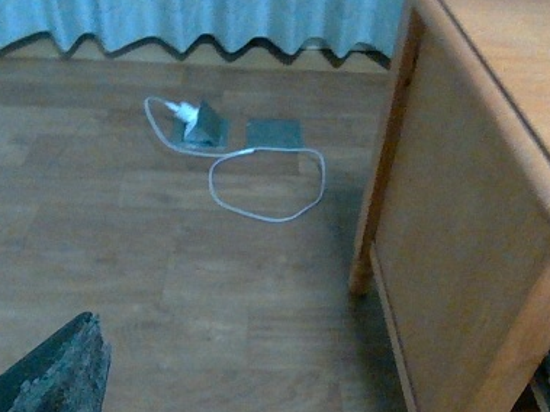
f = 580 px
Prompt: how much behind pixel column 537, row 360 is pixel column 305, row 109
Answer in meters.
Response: Approximately 1.061 m.

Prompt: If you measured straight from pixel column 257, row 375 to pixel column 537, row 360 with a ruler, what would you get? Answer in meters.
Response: Straight line: 0.486 m.

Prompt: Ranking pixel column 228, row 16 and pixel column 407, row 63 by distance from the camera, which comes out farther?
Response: Pixel column 228, row 16, by depth.

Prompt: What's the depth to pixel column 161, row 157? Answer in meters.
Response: Somewhere near 1.252 m.

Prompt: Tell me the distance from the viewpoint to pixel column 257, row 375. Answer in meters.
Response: Depth: 0.828 m.

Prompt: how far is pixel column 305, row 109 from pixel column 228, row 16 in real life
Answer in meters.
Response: Looks like 0.349 m.

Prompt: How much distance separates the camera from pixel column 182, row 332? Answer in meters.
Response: Roughly 0.879 m.

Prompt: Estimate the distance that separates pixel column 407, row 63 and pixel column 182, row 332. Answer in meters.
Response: I'd say 0.511 m.

